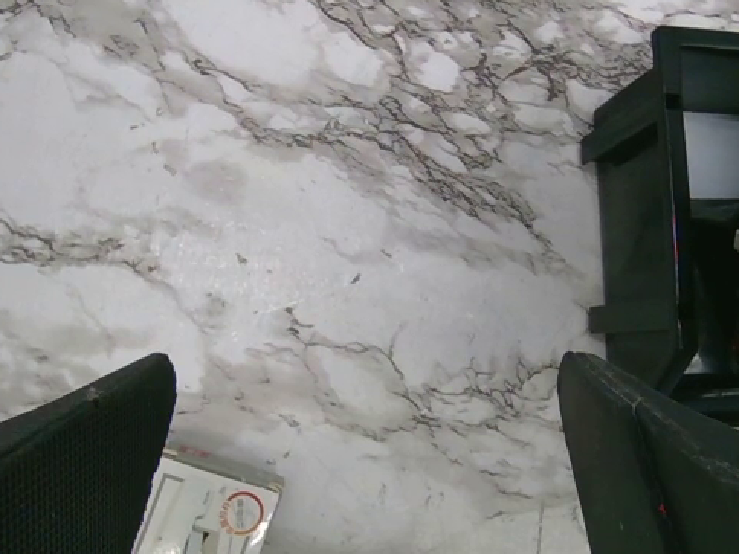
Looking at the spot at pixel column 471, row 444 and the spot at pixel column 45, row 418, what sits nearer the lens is the spot at pixel column 45, row 418.
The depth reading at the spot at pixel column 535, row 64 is 35 cm.
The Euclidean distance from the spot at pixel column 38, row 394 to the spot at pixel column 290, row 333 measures 11 cm.
